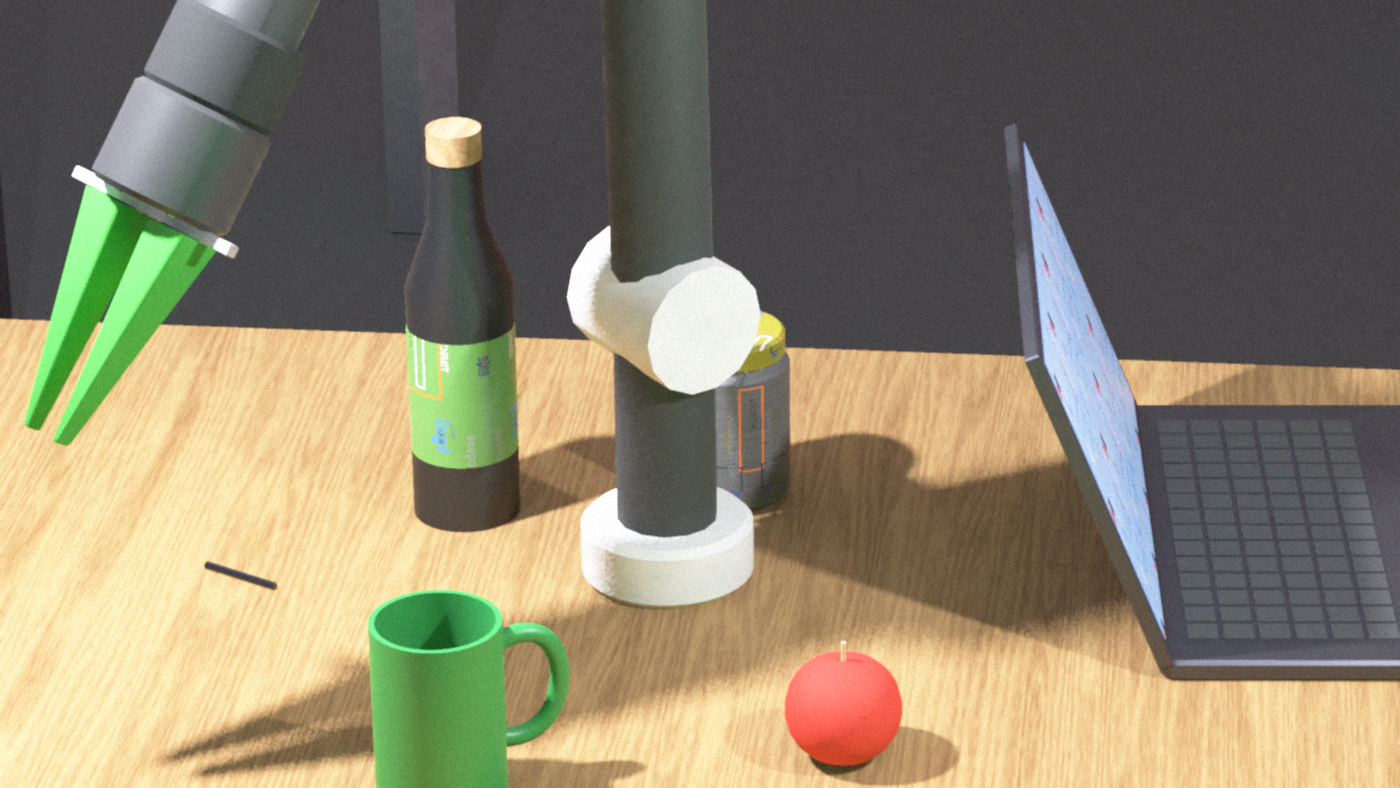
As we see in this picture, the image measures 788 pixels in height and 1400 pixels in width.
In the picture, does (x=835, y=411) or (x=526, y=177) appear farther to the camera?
(x=526, y=177)

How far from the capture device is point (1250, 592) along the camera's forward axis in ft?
8.147

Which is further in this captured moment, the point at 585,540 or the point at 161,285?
the point at 585,540

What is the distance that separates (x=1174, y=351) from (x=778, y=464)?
226.0 centimetres

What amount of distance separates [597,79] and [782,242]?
535 mm

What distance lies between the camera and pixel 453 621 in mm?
2318

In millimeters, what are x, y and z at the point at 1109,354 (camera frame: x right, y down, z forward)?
(234, -23, 2645)

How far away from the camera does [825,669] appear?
2326 mm

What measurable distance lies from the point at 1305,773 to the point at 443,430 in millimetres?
529

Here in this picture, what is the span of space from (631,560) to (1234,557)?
0.328 m

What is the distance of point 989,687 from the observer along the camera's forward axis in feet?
7.930

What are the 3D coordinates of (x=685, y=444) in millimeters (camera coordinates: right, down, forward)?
(-8, 27, 2477)

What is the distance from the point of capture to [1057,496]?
2.616 m

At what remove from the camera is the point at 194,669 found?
96.26 inches

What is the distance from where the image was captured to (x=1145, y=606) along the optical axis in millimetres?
2401

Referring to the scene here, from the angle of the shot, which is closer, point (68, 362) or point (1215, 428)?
point (68, 362)

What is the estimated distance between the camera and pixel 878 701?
2319mm
